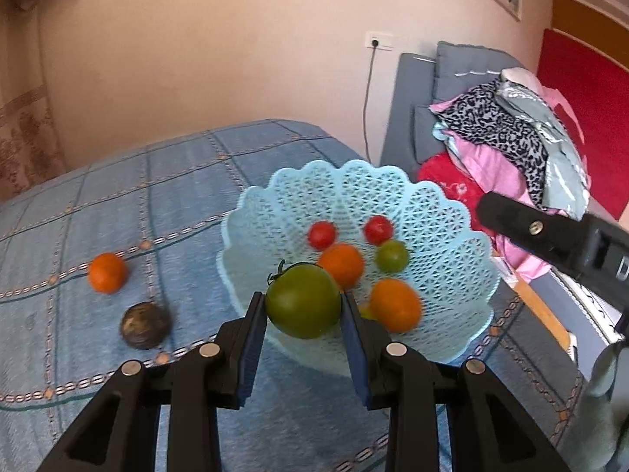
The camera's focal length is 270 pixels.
**Question:** Would a student be correct in claiming the camera is closer to the green tomato at pixel <391, 254> than to the large green fruit at pixel <301, 299>?
**Answer:** no

**Question:** If the green tomato at pixel <391, 254> were moved to exactly where the large green fruit at pixel <301, 299> is, would it look smaller in the photo?
**Answer:** no

